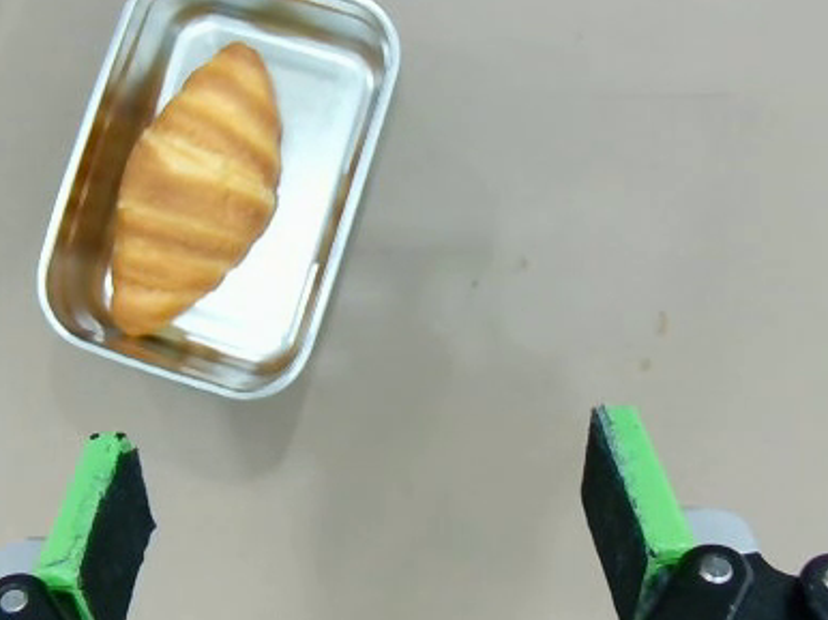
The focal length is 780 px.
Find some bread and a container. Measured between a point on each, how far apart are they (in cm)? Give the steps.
Bread: pixel (200, 179), depth ~ 33.6 cm
Container: pixel (243, 344), depth ~ 38.0 cm
Offset in the image plane ~ 7.8 cm
Depth offset = 38.0 - 33.6 = 4.4 cm
Total distance = sqrt(offset in the image plane**2 + depth offset**2) = sqrt(7.8**2 + 4.4**2) = 9.0 cm
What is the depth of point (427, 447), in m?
0.38
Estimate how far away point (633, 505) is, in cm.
10.6
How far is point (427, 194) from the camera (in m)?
0.38
